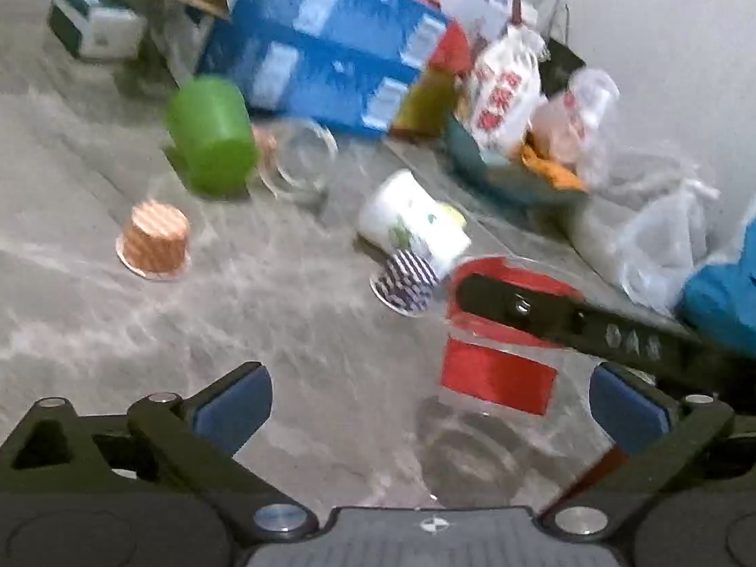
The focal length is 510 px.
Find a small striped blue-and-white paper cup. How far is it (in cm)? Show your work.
Pixel: (406, 283)
Edge pixels: (390, 309), (421, 256)
Size in the image = √((421 − 390)² + (309 − 256)²) = 61 px
Actual size ≈ 4.8 cm
Distance = focal length × actual size ÷ size in the image = 510 × 4.8 ÷ 61 = 40.1 cm
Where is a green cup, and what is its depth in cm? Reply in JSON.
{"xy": [212, 136], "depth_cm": 35.8}
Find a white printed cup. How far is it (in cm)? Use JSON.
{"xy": [416, 218], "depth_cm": 40.9}
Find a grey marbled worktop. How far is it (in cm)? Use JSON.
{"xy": [55, 313], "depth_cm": 21.1}
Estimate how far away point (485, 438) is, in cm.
30.7
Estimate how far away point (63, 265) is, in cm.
23.8
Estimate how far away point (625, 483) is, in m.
0.067
